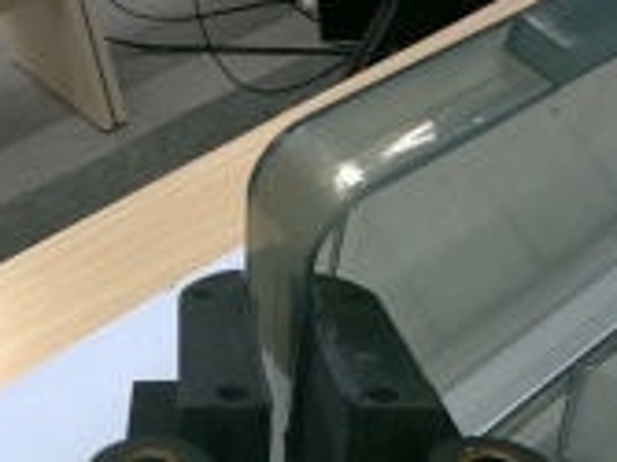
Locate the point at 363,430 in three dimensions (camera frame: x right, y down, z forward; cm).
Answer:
(0.5, 1.9, 7.7)

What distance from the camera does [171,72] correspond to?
6.110ft

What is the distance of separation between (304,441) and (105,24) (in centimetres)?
214.4

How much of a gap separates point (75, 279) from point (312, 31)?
5.403 feet

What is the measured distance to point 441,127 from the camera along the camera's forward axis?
9.0 centimetres

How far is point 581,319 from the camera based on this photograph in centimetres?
23.2

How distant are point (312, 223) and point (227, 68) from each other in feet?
5.92

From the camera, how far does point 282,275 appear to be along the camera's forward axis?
0.318ft

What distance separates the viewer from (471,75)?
0.312 feet

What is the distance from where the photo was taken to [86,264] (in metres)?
0.37

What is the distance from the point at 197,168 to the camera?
0.42 metres

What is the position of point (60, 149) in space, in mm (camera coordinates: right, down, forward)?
(-524, -172, 1659)

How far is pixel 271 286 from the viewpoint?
99mm

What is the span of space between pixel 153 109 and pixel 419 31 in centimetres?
61.8

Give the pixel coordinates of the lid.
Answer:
[533, 157]
